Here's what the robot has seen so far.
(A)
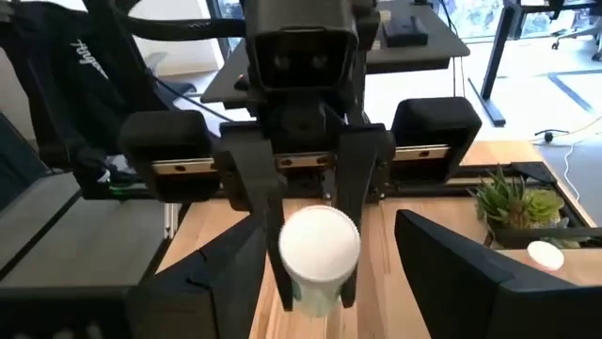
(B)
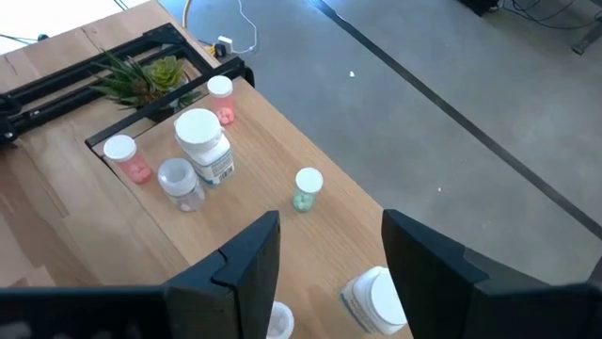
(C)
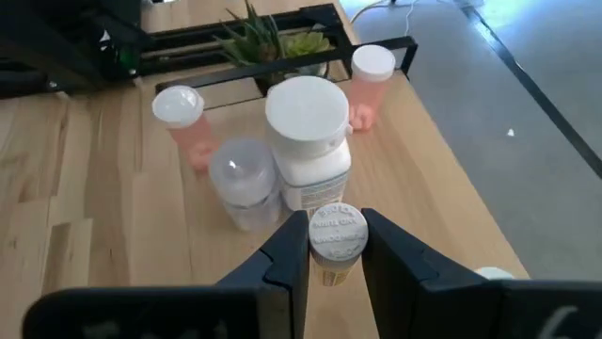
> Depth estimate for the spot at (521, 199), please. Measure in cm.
131.0 cm
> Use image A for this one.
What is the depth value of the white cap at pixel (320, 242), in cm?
9.3 cm
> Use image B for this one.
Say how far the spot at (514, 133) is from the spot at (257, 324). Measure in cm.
212.2 cm
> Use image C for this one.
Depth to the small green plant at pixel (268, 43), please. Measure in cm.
35.5 cm
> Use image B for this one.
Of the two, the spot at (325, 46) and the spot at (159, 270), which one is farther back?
the spot at (325, 46)
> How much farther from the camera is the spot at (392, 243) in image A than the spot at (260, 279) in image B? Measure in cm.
46.1 cm
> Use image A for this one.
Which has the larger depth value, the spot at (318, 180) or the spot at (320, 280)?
the spot at (318, 180)
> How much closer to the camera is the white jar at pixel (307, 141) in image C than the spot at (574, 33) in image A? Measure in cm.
269.0 cm
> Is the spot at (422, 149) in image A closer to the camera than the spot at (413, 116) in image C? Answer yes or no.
yes
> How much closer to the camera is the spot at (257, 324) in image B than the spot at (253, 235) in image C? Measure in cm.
12.0 cm
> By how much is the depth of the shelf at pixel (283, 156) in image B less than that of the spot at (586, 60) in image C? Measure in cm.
138.8 cm
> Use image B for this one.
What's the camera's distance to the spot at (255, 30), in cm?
188.6 cm
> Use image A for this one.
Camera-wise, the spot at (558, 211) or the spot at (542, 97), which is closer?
the spot at (558, 211)
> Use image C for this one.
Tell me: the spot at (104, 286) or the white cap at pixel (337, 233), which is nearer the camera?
the white cap at pixel (337, 233)
